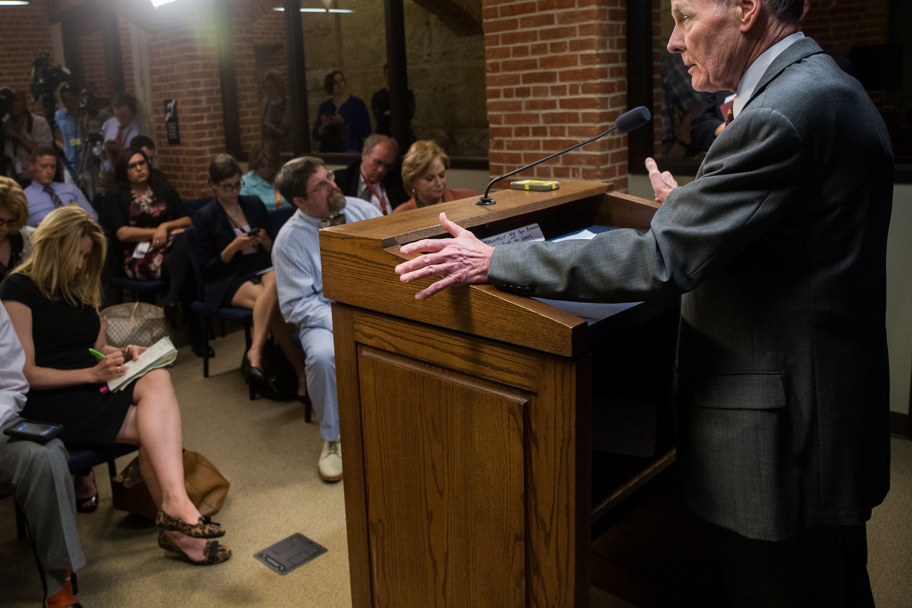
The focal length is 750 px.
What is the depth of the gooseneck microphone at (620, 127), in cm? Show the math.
Edge pixels: (477, 201), (649, 111)
Real size across the view ~ 42.0 cm
Size in pixels = sqrt((649 - 477)**2 + (201 - 111)**2) = 194 px
Depth = focal length * real size / size in pixels = 750 * 42.0 / 194 = 162.4 cm
